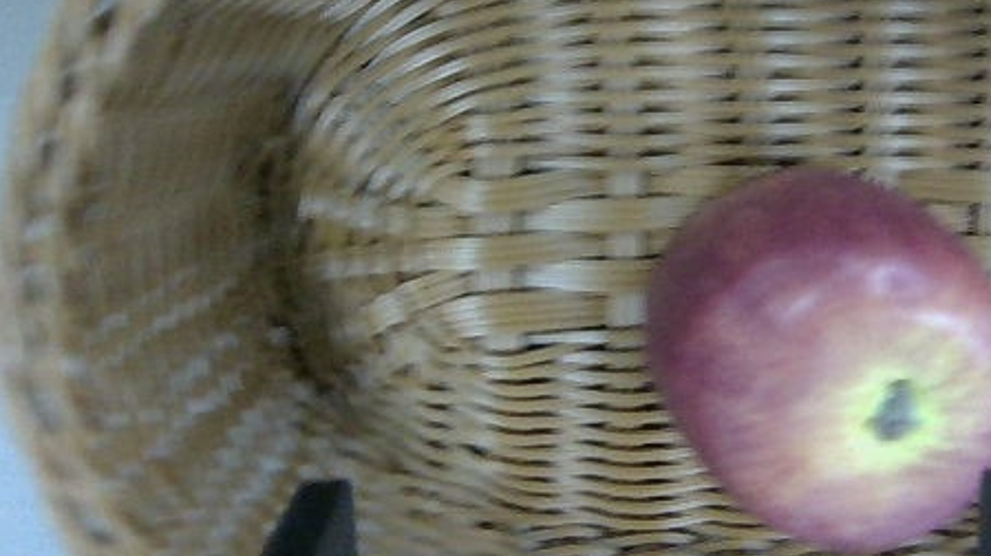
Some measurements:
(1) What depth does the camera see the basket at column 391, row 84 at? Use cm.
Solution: 25.0 cm.
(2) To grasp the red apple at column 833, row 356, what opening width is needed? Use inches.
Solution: 2.7 in.
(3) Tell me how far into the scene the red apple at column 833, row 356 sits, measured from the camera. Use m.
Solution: 0.198 m.
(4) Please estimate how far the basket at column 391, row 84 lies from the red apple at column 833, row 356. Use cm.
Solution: 12.1 cm.
